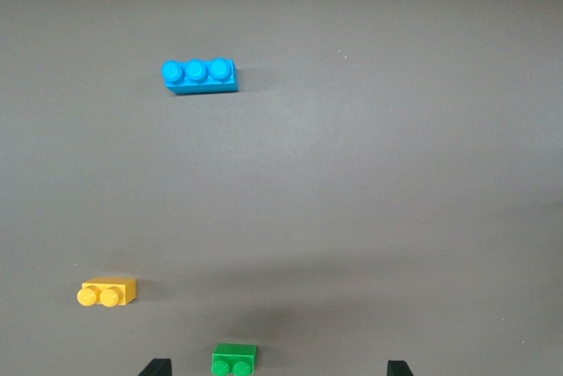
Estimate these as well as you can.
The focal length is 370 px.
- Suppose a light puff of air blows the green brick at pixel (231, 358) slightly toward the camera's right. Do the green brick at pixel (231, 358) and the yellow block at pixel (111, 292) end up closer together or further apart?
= further apart
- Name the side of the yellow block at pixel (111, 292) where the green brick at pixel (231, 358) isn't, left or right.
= left
